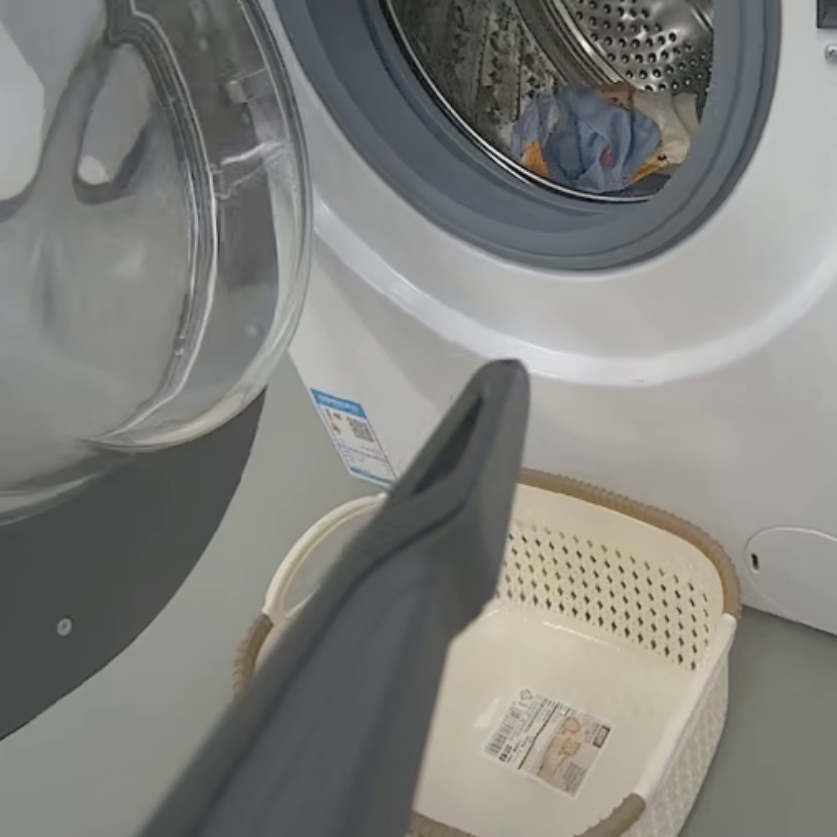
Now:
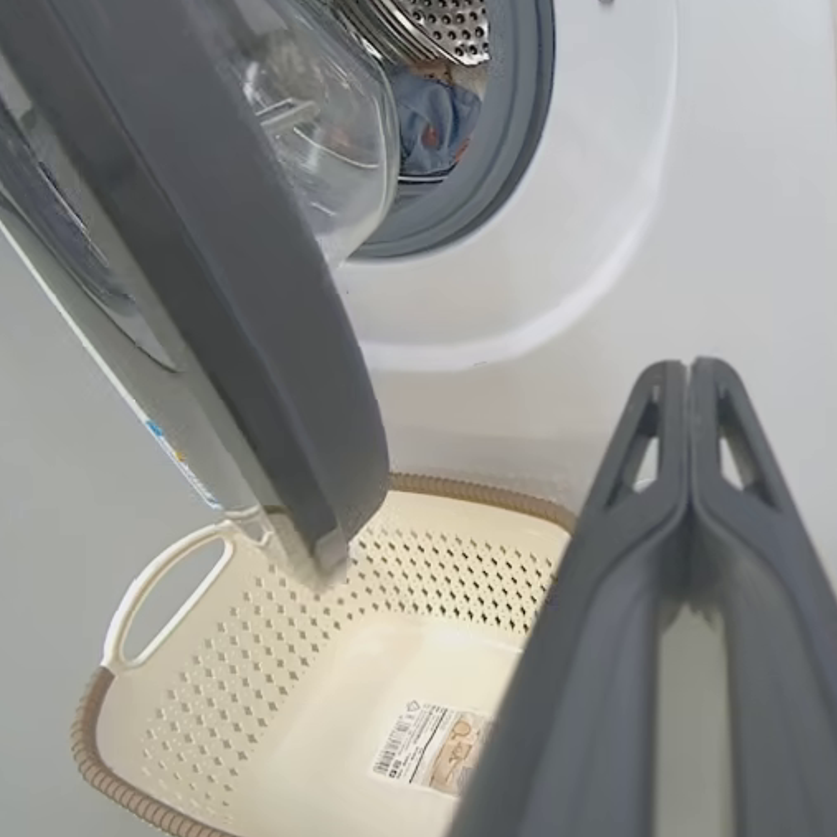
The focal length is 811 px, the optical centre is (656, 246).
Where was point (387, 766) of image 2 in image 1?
[498, 749]
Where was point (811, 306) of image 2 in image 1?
out of view
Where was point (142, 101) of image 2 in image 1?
moved
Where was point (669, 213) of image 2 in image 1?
out of view
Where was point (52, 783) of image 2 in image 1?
[190, 710]
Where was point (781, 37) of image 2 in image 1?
out of view
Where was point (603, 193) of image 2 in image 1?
[794, 237]
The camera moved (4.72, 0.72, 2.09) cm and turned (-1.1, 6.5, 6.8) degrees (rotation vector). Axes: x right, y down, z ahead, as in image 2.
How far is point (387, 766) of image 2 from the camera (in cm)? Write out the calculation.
Match in image 1: (498, 749)
Lens distortion: too large to triangulate
Depth by eye ≈ 49.8 cm
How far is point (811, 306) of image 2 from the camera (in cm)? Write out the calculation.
Match in image 1: out of view, so can't triangulate
Depth by eye ≈ 37.1 cm
